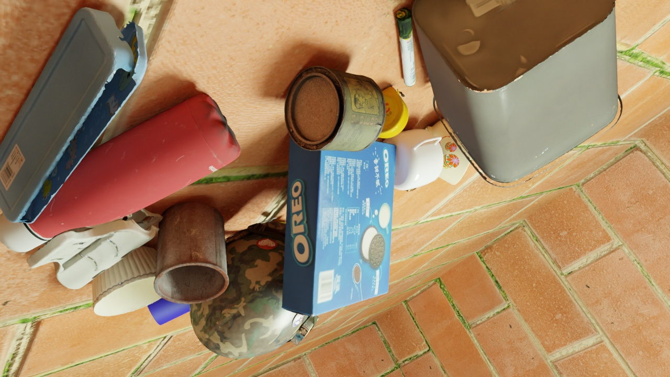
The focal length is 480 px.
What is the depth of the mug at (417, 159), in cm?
77.2
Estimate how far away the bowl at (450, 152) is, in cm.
81.9
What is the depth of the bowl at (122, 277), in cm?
69.0
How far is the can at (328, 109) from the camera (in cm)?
53.8
